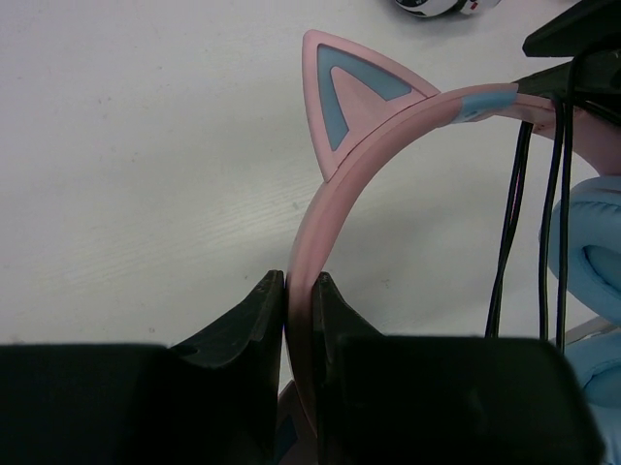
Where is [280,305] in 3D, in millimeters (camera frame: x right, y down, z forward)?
(-11, 23, 126)

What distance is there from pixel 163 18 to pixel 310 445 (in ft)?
1.21

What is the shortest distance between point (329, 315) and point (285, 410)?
0.200ft

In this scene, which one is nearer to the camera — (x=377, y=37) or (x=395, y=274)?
(x=395, y=274)

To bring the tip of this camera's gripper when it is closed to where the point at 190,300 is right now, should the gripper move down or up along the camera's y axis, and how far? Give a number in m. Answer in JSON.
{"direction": "down", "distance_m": 0.036}

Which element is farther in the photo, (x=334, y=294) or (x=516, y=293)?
(x=516, y=293)

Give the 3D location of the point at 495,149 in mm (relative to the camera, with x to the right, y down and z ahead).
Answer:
(196, -95, 405)

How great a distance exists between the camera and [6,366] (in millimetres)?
33

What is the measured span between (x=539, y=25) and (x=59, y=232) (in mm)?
551

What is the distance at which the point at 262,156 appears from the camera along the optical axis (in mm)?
345

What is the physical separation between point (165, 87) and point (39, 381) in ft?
1.15

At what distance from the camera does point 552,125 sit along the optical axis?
0.505 ft

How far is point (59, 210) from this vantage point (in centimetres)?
30.0

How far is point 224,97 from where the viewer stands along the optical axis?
345 millimetres

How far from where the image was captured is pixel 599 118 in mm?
149

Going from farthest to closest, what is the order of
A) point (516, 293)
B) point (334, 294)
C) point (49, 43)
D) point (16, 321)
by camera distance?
point (516, 293) > point (49, 43) > point (16, 321) > point (334, 294)

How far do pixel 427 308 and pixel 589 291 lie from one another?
7.51 inches

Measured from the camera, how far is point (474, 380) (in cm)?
3.2

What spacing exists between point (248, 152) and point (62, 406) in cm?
32.6

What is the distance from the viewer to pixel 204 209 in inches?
12.84

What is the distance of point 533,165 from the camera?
1.356 ft

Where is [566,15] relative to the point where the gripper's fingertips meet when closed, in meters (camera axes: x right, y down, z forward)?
(0.115, -0.112, 0.013)

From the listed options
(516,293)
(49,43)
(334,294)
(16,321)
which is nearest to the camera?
(334,294)

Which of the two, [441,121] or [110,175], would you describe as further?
[110,175]

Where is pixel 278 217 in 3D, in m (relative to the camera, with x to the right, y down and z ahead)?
(-0.031, -0.018, 0.340)

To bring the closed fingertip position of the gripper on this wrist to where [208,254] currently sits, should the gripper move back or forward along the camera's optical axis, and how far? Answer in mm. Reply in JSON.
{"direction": "forward", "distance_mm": 172}

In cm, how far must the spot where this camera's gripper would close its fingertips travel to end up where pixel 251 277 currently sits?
18.5
